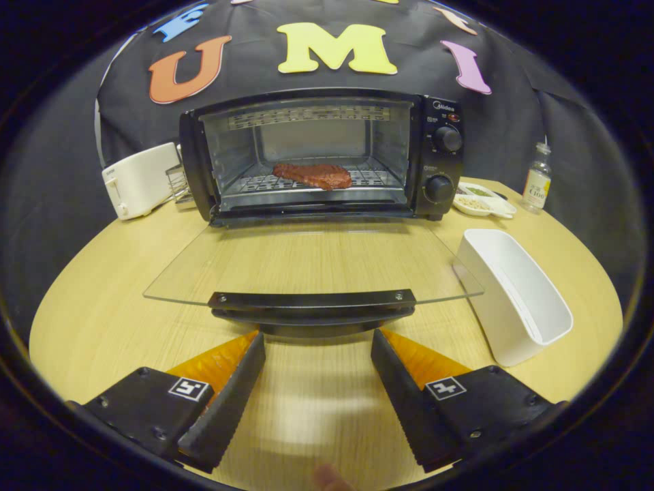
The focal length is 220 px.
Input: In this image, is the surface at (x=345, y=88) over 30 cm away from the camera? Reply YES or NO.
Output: NO
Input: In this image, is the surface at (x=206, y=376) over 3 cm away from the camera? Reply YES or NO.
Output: YES
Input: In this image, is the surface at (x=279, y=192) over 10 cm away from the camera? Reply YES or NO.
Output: YES
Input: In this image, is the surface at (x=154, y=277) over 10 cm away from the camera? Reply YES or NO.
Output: YES
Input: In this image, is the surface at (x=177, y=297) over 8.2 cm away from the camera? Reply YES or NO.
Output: YES
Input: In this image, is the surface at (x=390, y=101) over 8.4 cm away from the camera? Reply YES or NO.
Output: YES
